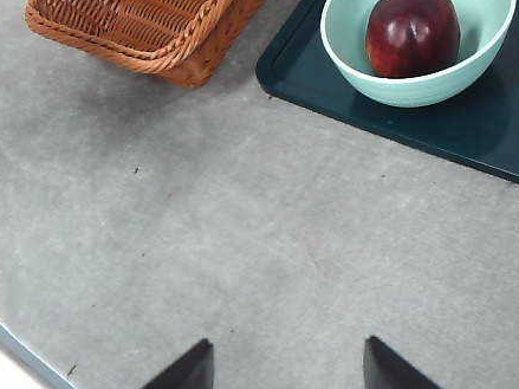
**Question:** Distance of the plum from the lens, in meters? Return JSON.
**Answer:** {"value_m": 0.330}

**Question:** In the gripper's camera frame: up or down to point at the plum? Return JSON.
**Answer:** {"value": "up"}

